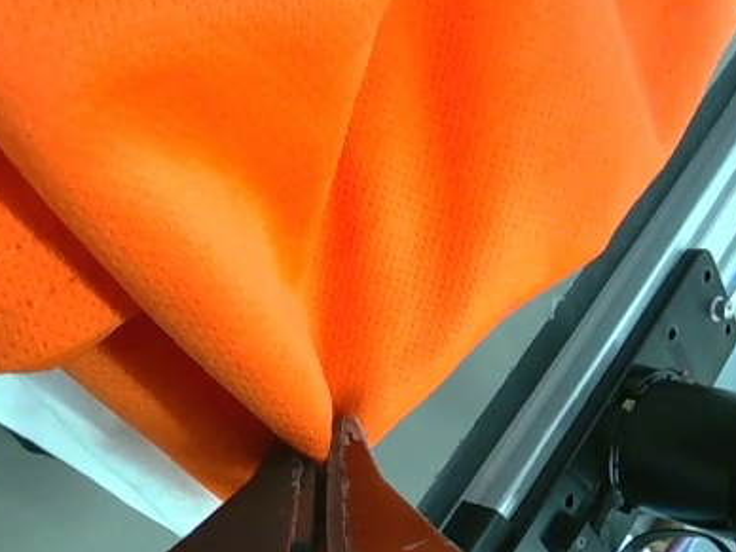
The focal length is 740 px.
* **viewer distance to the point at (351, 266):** 13.6 cm.
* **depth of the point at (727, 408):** 31.4 cm.
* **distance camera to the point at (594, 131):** 15.6 cm.
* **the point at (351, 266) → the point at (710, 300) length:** 31.2 cm.
